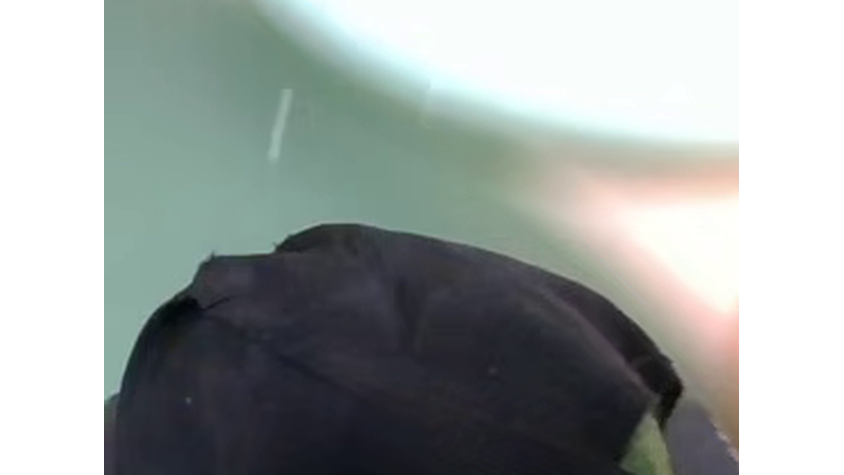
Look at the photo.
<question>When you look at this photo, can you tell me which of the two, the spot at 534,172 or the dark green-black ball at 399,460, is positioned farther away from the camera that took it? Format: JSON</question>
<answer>{"value": "spot at 534,172"}</answer>
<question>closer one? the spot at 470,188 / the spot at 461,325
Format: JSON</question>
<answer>{"value": "spot at 461,325"}</answer>
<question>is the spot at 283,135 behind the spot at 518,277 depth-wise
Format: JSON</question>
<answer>{"value": true}</answer>
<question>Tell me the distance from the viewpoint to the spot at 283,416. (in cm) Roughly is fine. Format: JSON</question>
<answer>{"value_cm": 6}</answer>
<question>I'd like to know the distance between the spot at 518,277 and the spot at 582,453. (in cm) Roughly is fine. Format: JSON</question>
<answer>{"value_cm": 2}</answer>
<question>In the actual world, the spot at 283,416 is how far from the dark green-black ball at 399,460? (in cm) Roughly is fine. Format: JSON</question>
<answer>{"value_cm": 1}</answer>
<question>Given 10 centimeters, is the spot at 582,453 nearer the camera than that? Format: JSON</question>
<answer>{"value": true}</answer>
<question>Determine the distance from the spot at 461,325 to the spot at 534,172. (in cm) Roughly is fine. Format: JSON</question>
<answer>{"value_cm": 12}</answer>
